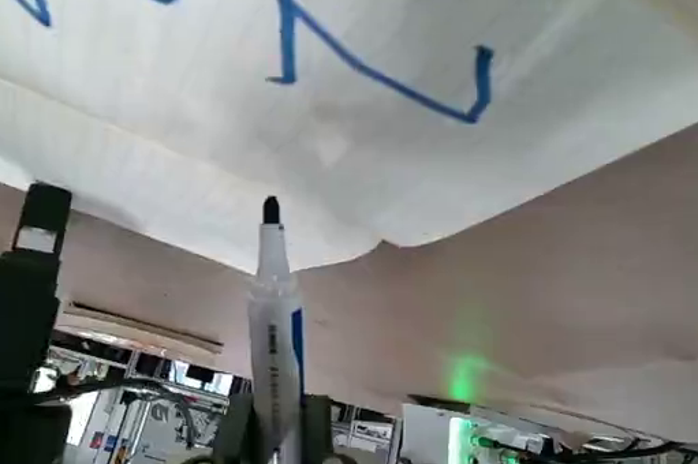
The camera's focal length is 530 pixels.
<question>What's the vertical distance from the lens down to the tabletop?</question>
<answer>8.9 centimeters</answer>
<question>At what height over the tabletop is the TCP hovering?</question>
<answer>8.7 centimeters</answer>
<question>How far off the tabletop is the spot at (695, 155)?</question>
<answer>0.0 centimeters</answer>
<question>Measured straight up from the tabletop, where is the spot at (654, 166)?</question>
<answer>0.0 centimeters</answer>
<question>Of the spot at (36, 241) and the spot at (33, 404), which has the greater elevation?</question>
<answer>The spot at (33, 404)</answer>
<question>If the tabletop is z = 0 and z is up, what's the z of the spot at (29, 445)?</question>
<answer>13.0 centimeters</answer>
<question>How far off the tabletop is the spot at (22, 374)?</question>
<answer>9.6 centimeters</answer>
